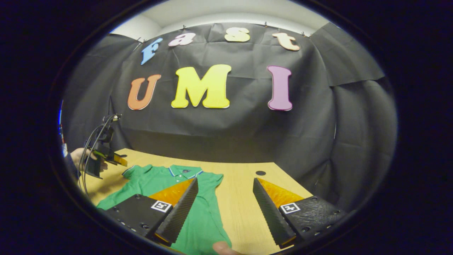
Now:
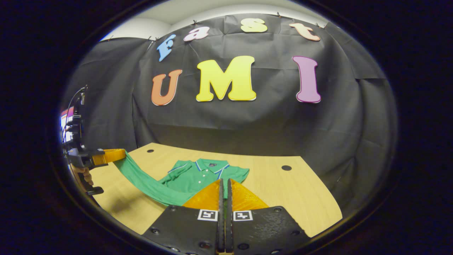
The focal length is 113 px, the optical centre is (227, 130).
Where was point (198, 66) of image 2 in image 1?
[177, 72]
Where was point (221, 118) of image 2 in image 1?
[194, 125]
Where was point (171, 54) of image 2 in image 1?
[153, 58]
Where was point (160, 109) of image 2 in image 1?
[135, 114]
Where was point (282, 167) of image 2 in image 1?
[256, 172]
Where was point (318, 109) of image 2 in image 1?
[290, 116]
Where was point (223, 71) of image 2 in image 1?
[200, 78]
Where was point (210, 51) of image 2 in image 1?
[191, 58]
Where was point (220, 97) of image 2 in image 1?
[194, 104]
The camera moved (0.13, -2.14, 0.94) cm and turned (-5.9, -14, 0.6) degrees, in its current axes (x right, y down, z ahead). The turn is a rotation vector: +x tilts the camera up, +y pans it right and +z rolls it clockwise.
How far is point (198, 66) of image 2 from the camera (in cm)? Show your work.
Same point in image 1: (177, 72)
Lens distortion: too large to triangulate
Depth ≈ 61.1 cm
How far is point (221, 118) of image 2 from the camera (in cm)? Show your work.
Same point in image 1: (194, 125)
Lens distortion: small
With the camera's turn undone = (194, 125) rotated by (5.9, 14, -0.6) degrees = (222, 114)
Parallax in y = 114 - 118 = -4 px, too small to triangulate
Depth ≈ 61.3 cm
